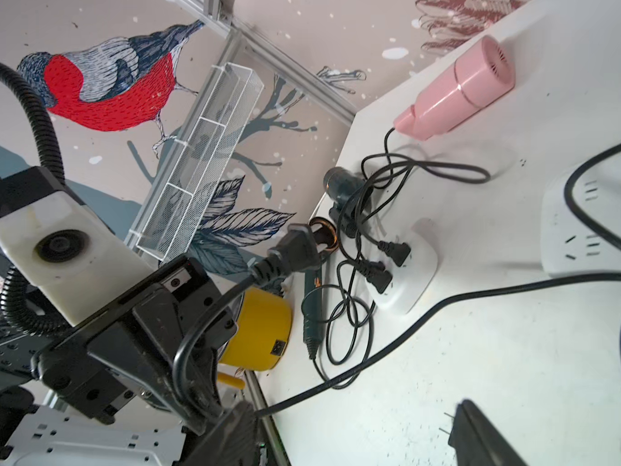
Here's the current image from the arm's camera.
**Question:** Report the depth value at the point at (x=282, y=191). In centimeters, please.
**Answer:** 88.1

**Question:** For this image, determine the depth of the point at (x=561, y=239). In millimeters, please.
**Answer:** 209

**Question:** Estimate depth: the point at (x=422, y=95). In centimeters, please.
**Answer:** 42.1

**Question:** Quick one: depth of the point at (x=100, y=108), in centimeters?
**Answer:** 74.6

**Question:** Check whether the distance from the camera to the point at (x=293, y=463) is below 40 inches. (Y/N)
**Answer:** Y

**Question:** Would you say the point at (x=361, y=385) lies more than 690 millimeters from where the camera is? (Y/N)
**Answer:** N

